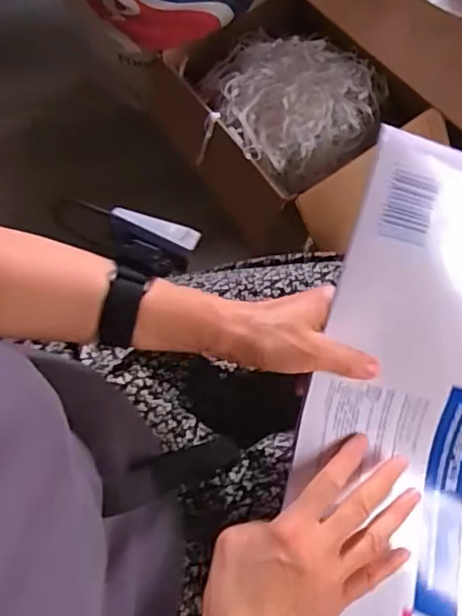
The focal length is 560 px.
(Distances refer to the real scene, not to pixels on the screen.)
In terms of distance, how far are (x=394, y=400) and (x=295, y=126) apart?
1.541ft

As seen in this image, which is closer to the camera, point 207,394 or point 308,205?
point 207,394

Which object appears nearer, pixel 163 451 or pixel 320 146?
pixel 163 451

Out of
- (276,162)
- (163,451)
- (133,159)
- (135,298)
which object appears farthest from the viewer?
(133,159)

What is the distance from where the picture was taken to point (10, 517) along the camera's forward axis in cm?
27.9

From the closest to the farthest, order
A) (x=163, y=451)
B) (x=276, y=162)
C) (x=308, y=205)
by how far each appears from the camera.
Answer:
(x=163, y=451)
(x=308, y=205)
(x=276, y=162)

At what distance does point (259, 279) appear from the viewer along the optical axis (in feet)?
1.926

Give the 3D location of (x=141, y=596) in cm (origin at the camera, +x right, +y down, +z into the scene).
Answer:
(-5.5, 19.2, 43.8)

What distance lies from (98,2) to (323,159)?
0.376 metres

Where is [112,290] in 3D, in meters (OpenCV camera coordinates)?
(-0.081, -0.016, 0.428)

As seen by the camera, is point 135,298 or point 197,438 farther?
point 197,438

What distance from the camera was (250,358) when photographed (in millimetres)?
441

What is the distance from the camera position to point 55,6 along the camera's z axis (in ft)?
4.162

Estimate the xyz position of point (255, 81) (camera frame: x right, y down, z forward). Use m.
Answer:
(0.037, -0.335, 0.798)

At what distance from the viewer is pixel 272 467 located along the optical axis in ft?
1.735

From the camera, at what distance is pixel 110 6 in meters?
0.749

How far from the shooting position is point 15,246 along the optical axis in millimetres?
423

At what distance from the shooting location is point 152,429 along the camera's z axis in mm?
495

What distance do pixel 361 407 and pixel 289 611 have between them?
0.146 m

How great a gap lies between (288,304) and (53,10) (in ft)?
3.773

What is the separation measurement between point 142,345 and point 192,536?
15.9 cm

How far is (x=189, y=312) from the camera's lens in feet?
1.431

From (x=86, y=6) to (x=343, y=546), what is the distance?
0.755 m
